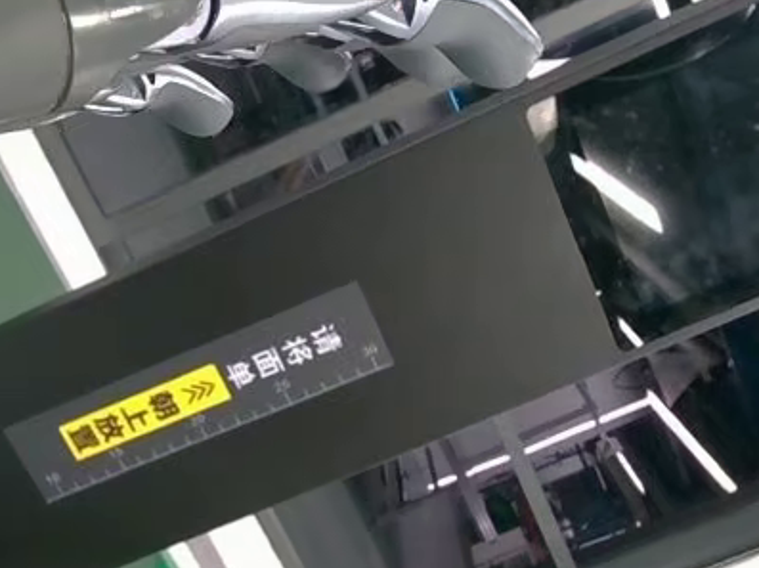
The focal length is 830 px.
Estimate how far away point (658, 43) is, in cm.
36.8
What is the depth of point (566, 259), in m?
0.393
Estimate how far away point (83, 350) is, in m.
0.420
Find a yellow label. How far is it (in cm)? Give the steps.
Location: (159, 408)
Edge pixels: (67, 445), (224, 380)
Size in the image = √((224 - 67)² + (445 - 380)²) = 170 px
Actual size ≈ 9.3 cm
Depth = focal length · actual size / size in the image = 830 · 9.3 / 170 = 45.4 cm
